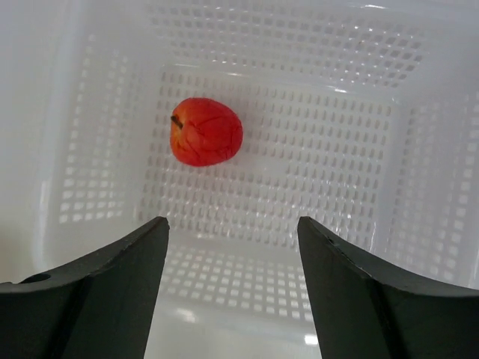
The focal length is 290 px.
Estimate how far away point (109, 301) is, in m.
0.079
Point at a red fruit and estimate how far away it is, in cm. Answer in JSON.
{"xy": [206, 130], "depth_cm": 26.9}
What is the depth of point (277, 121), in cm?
31.7
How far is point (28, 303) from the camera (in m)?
0.049
